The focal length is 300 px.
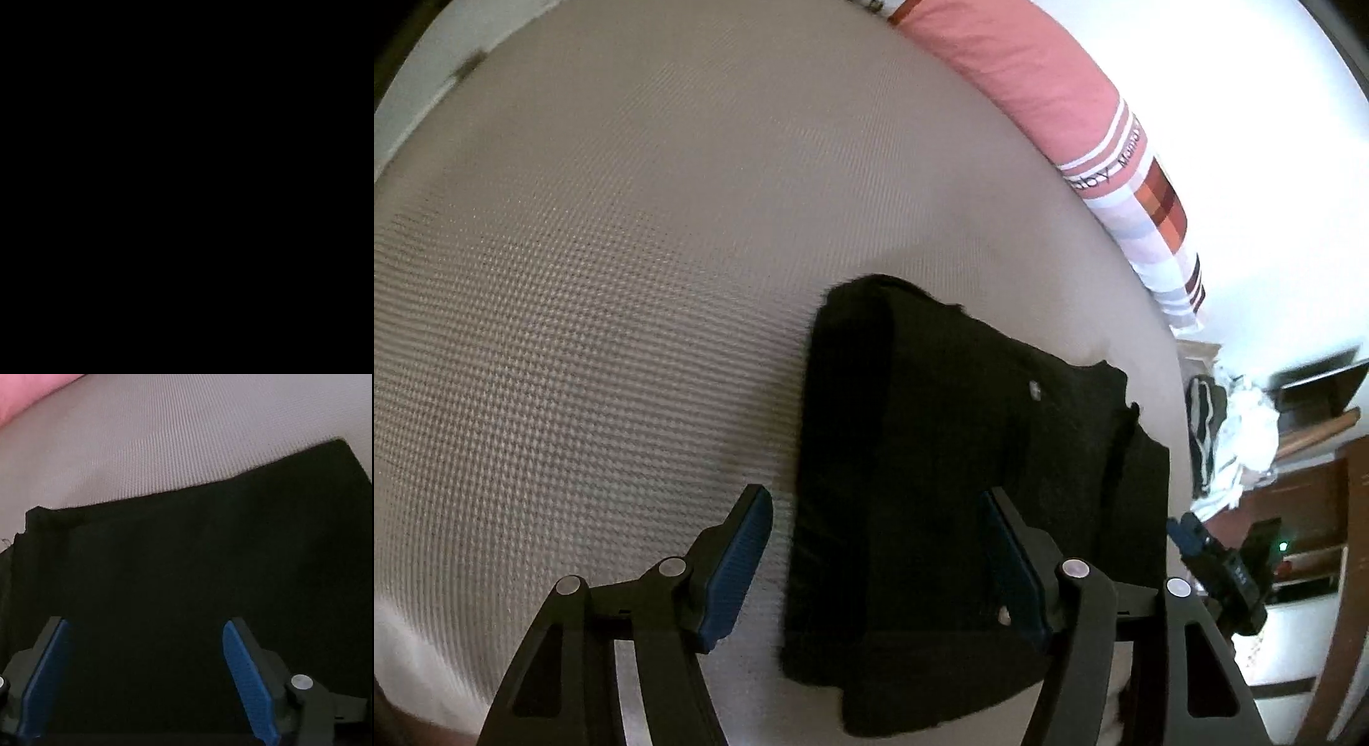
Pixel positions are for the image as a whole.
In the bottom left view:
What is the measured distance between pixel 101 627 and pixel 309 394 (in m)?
0.25

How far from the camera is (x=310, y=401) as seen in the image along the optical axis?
214 millimetres

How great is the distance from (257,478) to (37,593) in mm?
184

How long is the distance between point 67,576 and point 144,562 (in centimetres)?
6.5

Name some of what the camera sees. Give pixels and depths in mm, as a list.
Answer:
- beige bed (247, 396): 245 mm

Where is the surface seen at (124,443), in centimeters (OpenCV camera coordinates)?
(-5.9, -11.4, 27.9)

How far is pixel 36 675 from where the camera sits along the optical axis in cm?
7.7

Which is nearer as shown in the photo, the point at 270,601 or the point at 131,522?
the point at 270,601

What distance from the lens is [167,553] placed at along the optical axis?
19.7 cm

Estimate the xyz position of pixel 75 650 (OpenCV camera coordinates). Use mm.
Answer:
(-73, 62, 190)

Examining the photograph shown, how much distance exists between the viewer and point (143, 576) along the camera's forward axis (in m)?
0.20

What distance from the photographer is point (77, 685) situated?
0.574 feet

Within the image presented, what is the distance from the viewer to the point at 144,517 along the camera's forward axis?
0.711ft

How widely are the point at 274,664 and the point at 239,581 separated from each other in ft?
0.28

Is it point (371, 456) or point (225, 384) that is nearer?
point (371, 456)

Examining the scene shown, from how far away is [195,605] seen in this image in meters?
0.17

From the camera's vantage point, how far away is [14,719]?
6.0 cm

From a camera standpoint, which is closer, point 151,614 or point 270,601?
point 270,601
